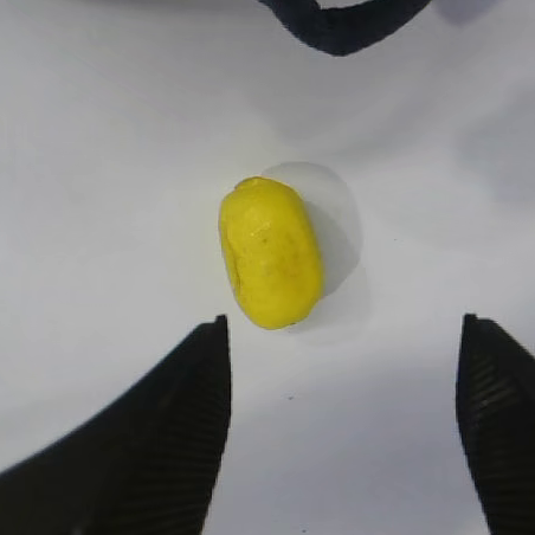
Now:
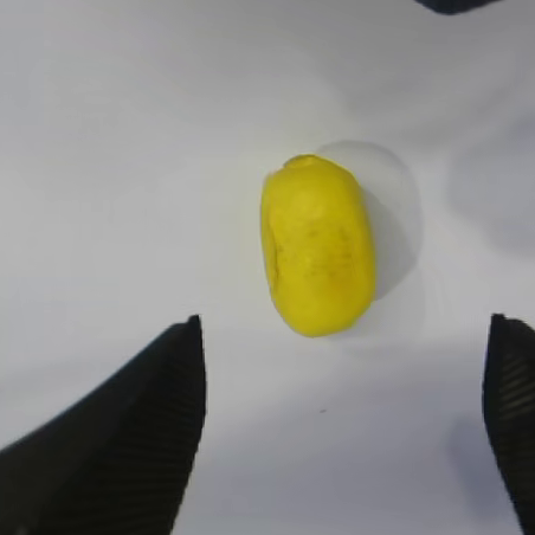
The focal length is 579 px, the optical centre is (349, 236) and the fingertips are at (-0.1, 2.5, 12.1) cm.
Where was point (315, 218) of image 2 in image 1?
[265, 227]
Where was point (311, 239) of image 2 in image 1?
[264, 245]
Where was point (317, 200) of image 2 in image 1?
[266, 212]
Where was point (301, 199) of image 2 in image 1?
[252, 213]
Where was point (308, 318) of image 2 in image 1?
[267, 313]
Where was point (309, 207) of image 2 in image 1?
[259, 219]
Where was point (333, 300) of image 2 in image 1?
[287, 295]
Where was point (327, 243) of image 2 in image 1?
[277, 247]
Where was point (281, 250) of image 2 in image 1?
[239, 257]
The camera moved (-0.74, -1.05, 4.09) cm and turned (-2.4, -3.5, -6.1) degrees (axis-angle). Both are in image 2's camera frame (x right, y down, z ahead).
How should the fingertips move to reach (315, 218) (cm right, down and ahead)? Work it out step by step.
Same point in image 1: (265, 227)
Lens distortion: small
Without the rotation = (265, 227) rotated by (2.4, 3.5, 6.1) degrees = (303, 196)
Parallax in y = 196 - 218 = -22 px
Pixels from centre = 196 - 236 = -40 px
Depth = (focal length · move down - pixels from centre · move ahead) / parallax = (579 · (-1.05) - (-40) · 4.09) / (-22) = (-607.95 - (-163.6)) / (-22) = -444.35 / (-22) = 20.2 cm
Right of the camera = (x - centre x) · depth / focal length = (315 - 349) · 20.2 / 579 = -1.2 cm
Down from the camera = (y - centre y) · depth / focal length = (218 - 236) · 20.2 / 579 = -0.6 cm
From the fingertips = (right, down, depth) - fingertips = (-1.2, -0.6, 20.2) - (-0.1, 2.5, 12.1) = (-1.1, -3.1, 8.1) cm
If I closed now, would that point be between the fingertips? no
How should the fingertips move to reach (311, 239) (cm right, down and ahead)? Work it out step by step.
Same point in image 1: (264, 245)
Lens distortion: small
Without the rotation = (264, 245) rotated by (2.4, 3.5, 6.1) degrees = (301, 214)
Parallax in y = 214 - 239 = -25 px
Pixels from centre = 214 - 236 = -22 px
Depth = (focal length · move down - pixels from centre · move ahead) / parallax = (579 · (-1.05) - (-22) · 4.09) / (-25) = (-607.95 - (-89.98)) / (-25) = -517.97 / (-25) = 20.7 cm
Right of the camera = (x - centre x) · depth / focal length = (311 - 349) · 20.7 / 579 = -1.4 cm
Down from the camera = (y - centre y) · depth / focal length = (239 - 236) · 20.7 / 579 = 0.1 cm
From the fingertips = (right, down, depth) - fingertips = (-1.4, 0.1, 20.7) - (-0.1, 2.5, 12.1) = (-1.3, -2.4, 8.6) cm
If I closed now, would that point be between the fingertips? no
